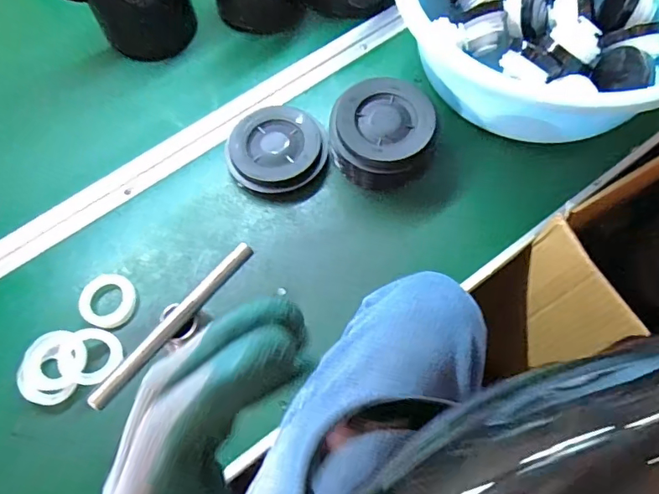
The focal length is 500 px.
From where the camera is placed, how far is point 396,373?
38.0 cm

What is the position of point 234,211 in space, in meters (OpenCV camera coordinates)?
(-0.112, -0.042, 0.591)

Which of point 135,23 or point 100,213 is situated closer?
point 100,213

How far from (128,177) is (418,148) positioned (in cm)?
35.2

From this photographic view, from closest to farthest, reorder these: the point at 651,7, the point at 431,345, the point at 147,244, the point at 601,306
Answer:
the point at 431,345 < the point at 601,306 < the point at 147,244 < the point at 651,7

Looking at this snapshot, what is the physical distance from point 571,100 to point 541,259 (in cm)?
18.4

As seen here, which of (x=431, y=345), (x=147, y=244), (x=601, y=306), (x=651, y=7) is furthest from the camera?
(x=651, y=7)

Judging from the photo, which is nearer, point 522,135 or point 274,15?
point 522,135

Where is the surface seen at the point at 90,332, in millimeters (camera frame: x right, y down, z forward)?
(-250, 90, 524)

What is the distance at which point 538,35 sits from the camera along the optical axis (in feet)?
2.101

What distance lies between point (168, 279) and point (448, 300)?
32.0 cm

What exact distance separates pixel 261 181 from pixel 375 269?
0.176 meters

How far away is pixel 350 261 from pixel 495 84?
0.266 meters

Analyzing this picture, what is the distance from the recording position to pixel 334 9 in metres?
0.701

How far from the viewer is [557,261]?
52.9 centimetres

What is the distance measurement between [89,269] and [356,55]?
43.8cm

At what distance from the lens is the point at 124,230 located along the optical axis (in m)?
0.582

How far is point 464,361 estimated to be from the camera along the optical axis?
0.387m

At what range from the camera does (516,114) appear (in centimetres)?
57.6

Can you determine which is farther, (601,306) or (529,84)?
(529,84)

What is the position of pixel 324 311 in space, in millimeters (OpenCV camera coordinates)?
(-6, 77, 597)

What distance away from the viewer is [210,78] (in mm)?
733

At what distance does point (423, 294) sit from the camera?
40.4 centimetres
